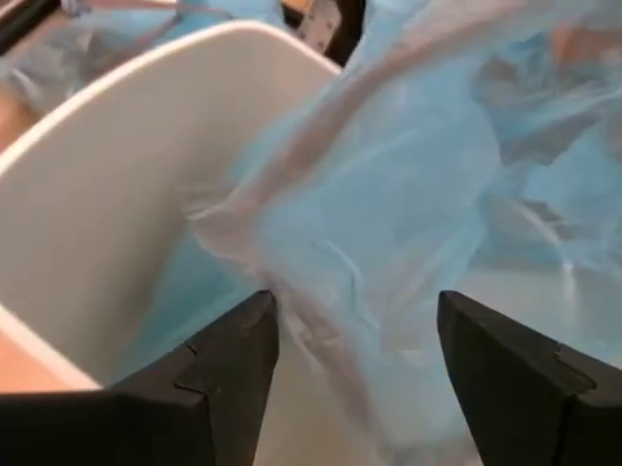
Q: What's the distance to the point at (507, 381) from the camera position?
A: Somewhere near 2.8 inches.
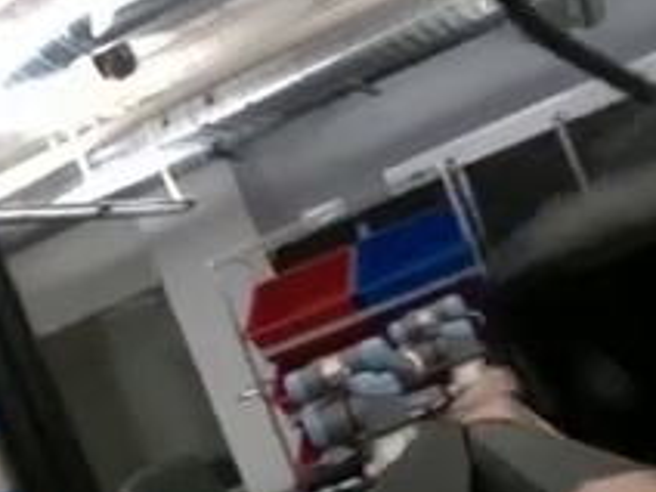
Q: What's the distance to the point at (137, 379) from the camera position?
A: Somewhere near 200.7 inches.
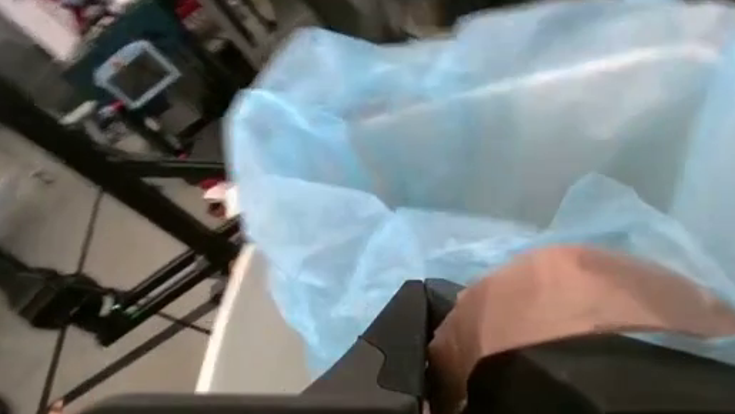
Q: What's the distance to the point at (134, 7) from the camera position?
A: Somewhere near 83.3 inches.
